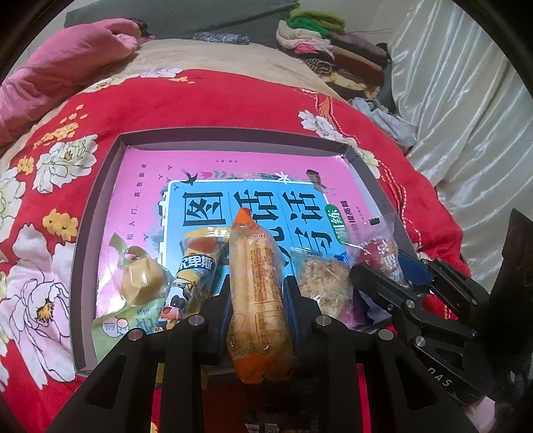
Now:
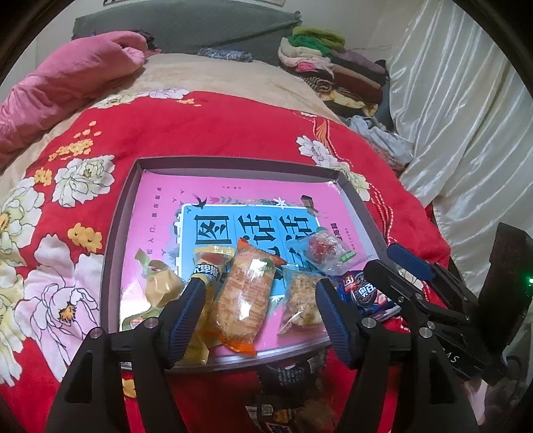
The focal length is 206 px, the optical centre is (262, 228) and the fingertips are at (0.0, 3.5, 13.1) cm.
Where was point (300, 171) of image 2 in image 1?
[305, 144]
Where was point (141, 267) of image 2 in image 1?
[117, 256]
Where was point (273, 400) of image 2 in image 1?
[278, 418]
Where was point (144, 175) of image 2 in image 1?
[128, 151]
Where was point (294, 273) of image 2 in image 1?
[304, 258]
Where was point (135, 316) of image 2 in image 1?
[109, 316]
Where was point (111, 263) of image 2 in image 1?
[84, 252]
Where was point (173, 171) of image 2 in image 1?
[159, 146]
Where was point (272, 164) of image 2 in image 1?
[274, 135]
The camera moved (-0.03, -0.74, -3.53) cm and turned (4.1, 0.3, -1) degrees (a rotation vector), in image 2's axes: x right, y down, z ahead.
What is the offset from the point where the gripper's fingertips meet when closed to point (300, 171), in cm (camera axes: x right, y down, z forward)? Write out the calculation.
Same point in image 1: (305, 144)
Lens distortion: small
Without the rotation = (305, 144) rotated by (-4.1, -0.3, 1) degrees = (304, 162)
Shift in y = 162 − 171 = -9 px, too small to triangulate
Depth ≈ 29.3 cm
Right of the camera ≈ 5.6 cm
Down from the camera ≈ -8.3 cm
Offset = (right, down, depth) − fingertips = (5.6, -8.3, 29.3) − (0.0, 3.5, 13.1) = (5.6, -11.8, 16.2) cm
Is that point where the fingertips would close? no
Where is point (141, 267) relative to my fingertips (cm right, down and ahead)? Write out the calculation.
Same point in image 1: (117, 256)
Lens distortion: too large to triangulate
Depth ≈ 16.7 cm
Right of the camera ≈ -11.3 cm
Down from the camera ≈ 3.7 cm
Offset = (right, down, depth) − fingertips = (-11.3, 3.7, 16.7) − (0.0, 3.5, 13.1) = (-11.3, 0.2, 3.6) cm
Is that point where the fingertips would close? no
